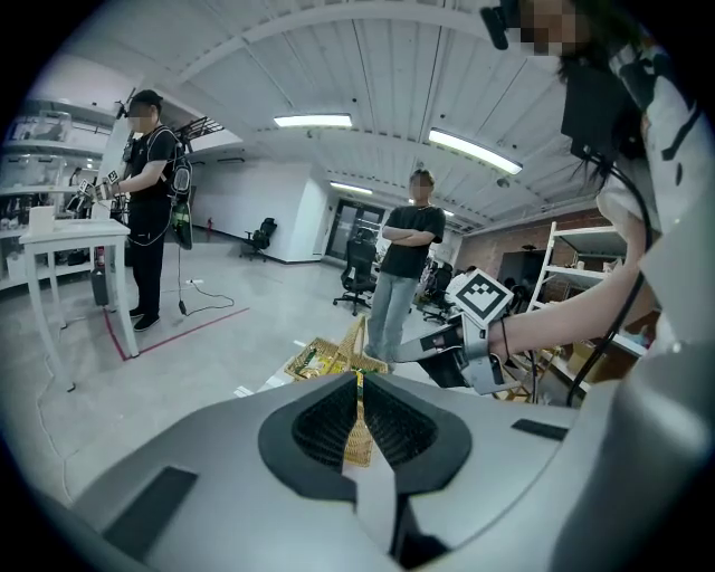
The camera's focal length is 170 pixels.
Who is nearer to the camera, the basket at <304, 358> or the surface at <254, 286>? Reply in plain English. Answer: The closer one is the basket at <304, 358>.
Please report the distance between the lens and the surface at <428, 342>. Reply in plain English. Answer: 23 cm, roughly.
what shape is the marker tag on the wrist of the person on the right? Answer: square
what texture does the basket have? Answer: woven wicker
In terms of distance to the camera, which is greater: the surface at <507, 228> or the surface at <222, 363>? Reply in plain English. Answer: That's the surface at <507, 228>.
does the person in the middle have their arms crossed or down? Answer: Their arms are crossed.
